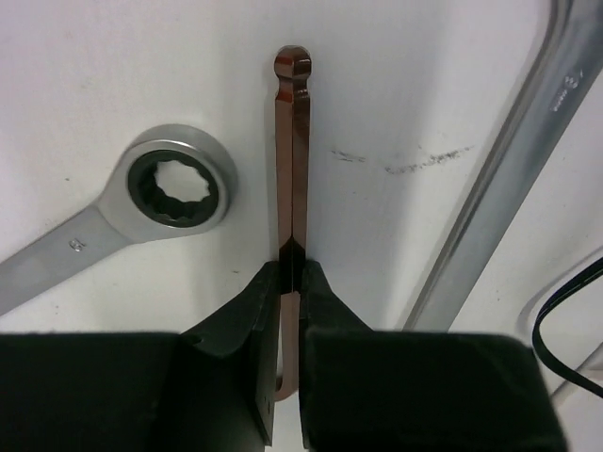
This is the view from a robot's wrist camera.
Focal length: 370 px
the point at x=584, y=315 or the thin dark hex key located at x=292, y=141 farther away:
the point at x=584, y=315
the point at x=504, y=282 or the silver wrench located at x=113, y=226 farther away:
the point at x=504, y=282
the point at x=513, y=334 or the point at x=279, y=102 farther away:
the point at x=513, y=334
